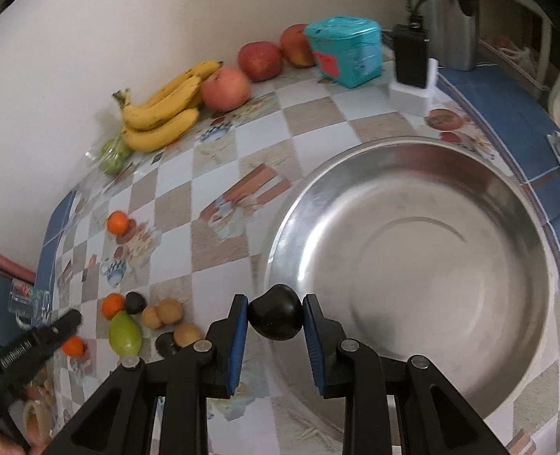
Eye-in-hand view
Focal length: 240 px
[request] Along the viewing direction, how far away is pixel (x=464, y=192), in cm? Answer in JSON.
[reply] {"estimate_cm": 15.9}
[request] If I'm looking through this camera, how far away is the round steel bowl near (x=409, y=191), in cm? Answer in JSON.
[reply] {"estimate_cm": 18.3}
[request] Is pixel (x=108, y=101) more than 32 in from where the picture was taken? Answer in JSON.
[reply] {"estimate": false}
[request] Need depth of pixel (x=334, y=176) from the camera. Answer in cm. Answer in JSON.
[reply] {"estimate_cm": 18.6}
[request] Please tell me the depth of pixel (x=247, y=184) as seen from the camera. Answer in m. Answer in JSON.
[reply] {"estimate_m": 0.249}
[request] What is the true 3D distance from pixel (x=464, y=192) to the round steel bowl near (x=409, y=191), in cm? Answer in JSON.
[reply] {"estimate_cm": 5.4}
